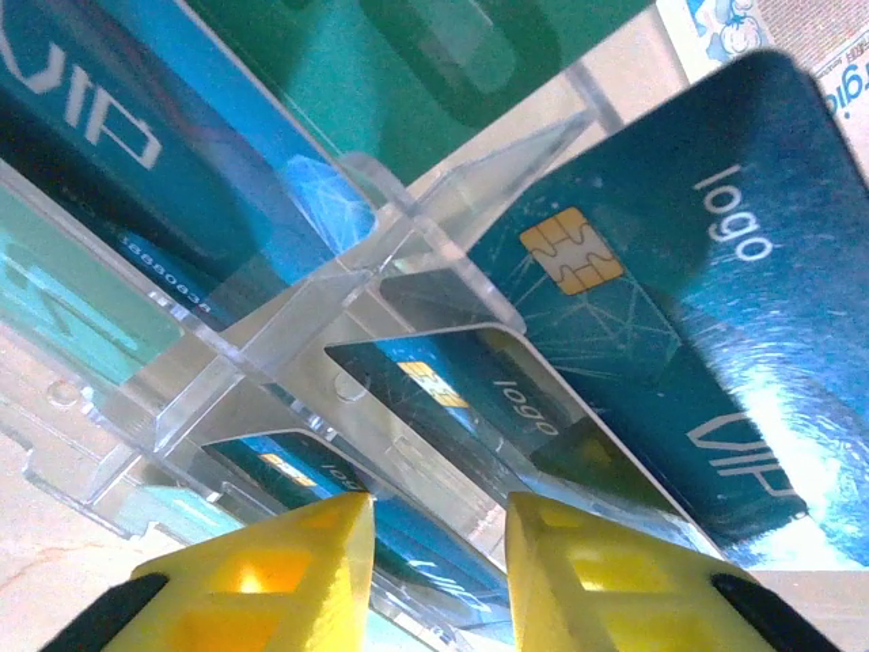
Per the wrist feed, pointing the jaws at the credit cards seen at [679, 313] needs a move up.
The credit cards seen at [679, 313] sits 3 inches from the camera.
